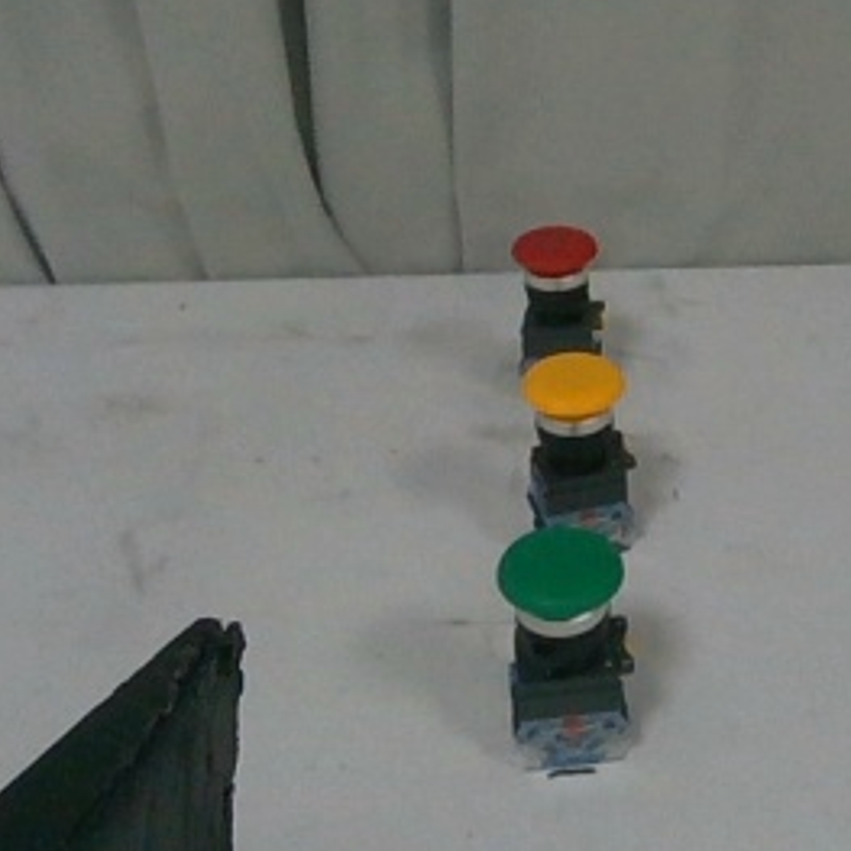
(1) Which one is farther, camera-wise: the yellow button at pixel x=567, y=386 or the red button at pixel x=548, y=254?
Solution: The red button
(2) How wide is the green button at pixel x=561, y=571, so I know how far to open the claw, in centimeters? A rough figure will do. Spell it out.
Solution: Four centimetres
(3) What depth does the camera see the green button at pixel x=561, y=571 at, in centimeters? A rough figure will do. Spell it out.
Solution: Forty-one centimetres
